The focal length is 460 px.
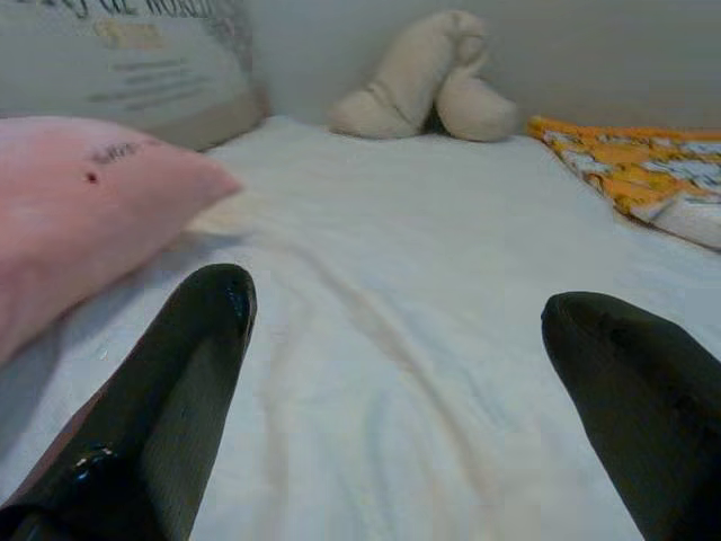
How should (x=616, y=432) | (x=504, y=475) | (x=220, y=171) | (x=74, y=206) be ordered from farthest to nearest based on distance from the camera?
(x=220, y=171) > (x=74, y=206) > (x=504, y=475) > (x=616, y=432)

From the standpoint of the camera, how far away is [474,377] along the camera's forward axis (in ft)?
1.185

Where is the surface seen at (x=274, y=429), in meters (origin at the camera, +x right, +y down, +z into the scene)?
(-0.056, 0.109, 0.306)

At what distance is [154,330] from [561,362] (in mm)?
80

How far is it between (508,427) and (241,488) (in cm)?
18.0

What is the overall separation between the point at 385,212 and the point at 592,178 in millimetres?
434

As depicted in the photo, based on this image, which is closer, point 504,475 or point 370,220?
point 504,475

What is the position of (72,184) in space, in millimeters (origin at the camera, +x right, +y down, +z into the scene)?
(-225, -64, 361)

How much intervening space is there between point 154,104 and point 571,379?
34.46 inches

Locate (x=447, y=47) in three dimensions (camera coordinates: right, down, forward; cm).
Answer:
(21.7, -53.2, 112.0)

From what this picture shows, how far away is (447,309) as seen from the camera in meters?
0.450

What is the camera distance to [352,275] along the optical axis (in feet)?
1.645

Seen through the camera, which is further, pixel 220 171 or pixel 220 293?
pixel 220 171

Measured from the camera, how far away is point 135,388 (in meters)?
0.061

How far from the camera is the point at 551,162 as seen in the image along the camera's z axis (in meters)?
0.993

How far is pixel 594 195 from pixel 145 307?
2.404 ft

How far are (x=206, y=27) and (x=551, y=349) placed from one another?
115.3cm

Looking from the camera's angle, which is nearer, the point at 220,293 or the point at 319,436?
the point at 220,293

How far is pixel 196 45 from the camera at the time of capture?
97.4 cm

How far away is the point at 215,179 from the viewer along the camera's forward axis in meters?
0.497

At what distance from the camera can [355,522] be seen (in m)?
0.258

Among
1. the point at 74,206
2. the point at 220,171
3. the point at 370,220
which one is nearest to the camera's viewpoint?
the point at 74,206

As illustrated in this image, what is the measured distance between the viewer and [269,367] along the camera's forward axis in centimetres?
35.8
